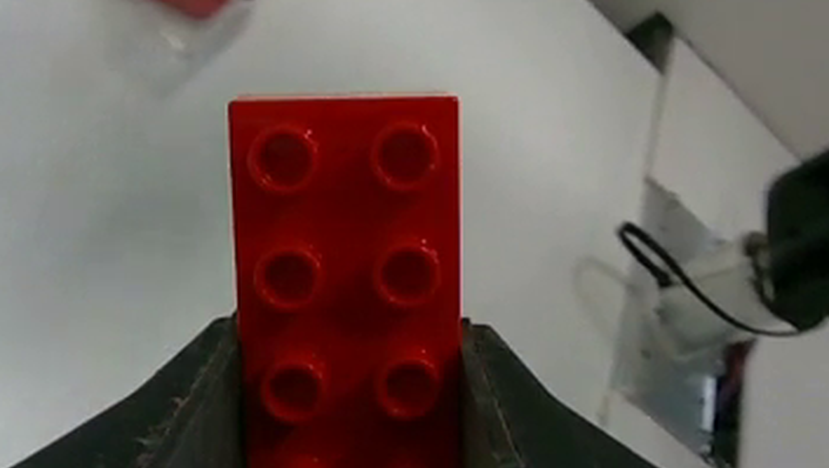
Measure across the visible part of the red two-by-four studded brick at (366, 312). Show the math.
Physical span ~ 3.1 cm
Edges: (239, 315), (460, 310)
Span in the image = sqrt((460 - 239)**2 + (315 - 310)**2) = 221 px
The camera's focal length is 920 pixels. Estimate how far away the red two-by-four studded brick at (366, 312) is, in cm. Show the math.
Depth = focal length * physical span / span in the image = 920 * 3.1 / 221 = 12.9 cm
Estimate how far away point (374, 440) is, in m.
0.132
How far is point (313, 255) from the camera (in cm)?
12.6
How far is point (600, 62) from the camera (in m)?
0.756
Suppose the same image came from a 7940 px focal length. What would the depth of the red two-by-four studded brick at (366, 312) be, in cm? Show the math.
Depth = focal length * physical span / span in the image = 7940 * 3.1 / 221 = 111.4 cm
